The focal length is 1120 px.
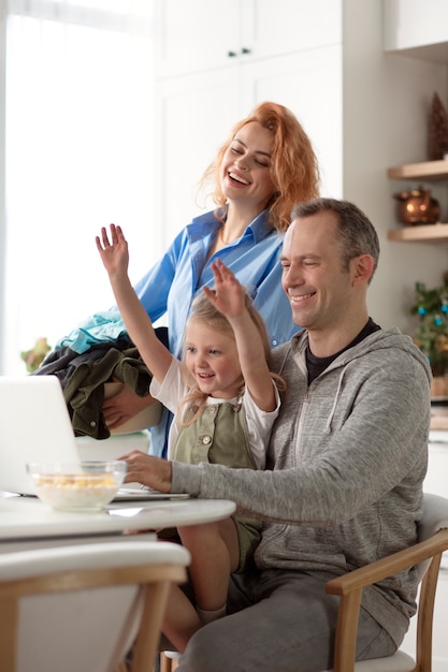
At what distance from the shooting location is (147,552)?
129cm

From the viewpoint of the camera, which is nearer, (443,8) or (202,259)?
(202,259)

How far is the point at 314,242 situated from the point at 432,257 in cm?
245

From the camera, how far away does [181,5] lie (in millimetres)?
4688

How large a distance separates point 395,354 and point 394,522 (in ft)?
1.02

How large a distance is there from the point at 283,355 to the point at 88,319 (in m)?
0.71

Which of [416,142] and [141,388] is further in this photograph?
[416,142]

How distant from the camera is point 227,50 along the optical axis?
4.50m

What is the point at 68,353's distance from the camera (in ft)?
8.91

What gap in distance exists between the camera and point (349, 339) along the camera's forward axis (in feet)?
7.16

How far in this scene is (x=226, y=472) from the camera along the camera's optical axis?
72.9 inches

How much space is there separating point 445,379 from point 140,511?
8.75 feet

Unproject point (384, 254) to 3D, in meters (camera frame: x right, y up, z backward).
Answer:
(0.61, 0.31, -4.29)

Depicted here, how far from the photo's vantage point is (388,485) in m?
1.95

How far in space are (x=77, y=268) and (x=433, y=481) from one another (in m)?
1.76

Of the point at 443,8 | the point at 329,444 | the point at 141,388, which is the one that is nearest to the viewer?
the point at 329,444

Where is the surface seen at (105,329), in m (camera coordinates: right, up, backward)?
(-0.30, 0.02, -2.81)

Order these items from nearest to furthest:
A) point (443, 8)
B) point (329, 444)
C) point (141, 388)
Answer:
point (329, 444) < point (141, 388) < point (443, 8)

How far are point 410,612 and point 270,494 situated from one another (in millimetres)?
463

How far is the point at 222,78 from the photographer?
4.51 metres

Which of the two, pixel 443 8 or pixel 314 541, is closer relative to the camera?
pixel 314 541

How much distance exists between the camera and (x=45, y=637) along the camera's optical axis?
1296 millimetres

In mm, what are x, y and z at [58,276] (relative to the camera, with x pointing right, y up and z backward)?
(-687, 248, -4641)
